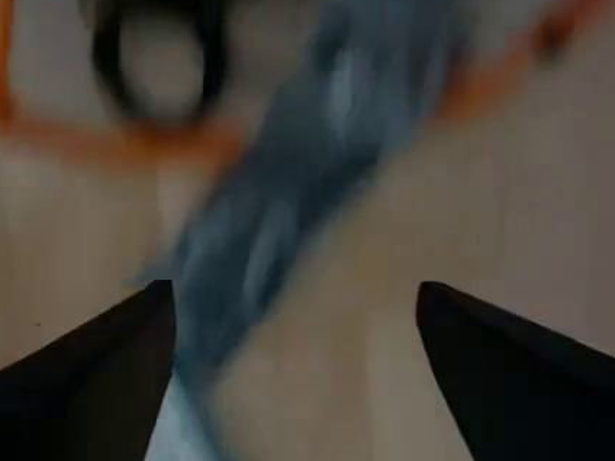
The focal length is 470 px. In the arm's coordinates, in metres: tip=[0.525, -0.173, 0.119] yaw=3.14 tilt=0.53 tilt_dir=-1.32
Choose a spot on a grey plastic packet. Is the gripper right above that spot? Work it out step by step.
Grey plastic packet: pixel (292, 186)
Where the gripper would land: (312, 301)
Gap right in the image ~ -0.007 m
Gap up in the image ~ 0.052 m
Image right, in the arm's axes = (cos(yaw), sin(yaw)) = (cos(3.14), sin(3.14)) = (-1.000, 0.002)
Image up, in the arm's axes = (-sin(yaw), cos(yaw)) = (-0.002, -1.000)
Move = gap right * image right + gap up * image up = -0.007 * (-1.000, 0.002) + 0.052 * (-0.002, -1.000) = (0.007, -0.052) m
New position = tip + move = (0.525, -0.173) + (0.007, -0.052) = (0.532, -0.225) m
Length of the move = sqrt(0.007**2 + (-0.052)**2) = 0.052 m
Lined up (within 0.02 m)? 0.052 >= 0.02, so no
